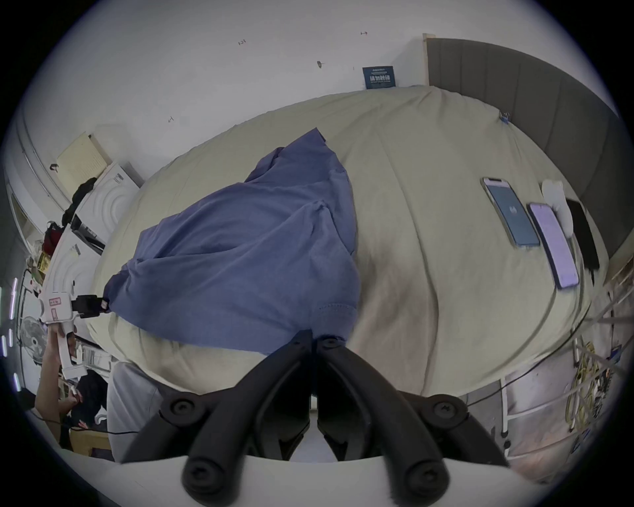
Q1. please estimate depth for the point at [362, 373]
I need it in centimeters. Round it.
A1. 7

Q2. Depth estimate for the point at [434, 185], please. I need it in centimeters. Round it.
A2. 25

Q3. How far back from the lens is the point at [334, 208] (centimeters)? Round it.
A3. 24

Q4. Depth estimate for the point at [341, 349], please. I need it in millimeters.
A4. 86

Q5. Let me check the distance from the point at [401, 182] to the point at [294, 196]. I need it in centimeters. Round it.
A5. 17

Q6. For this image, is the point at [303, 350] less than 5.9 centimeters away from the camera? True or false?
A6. False.

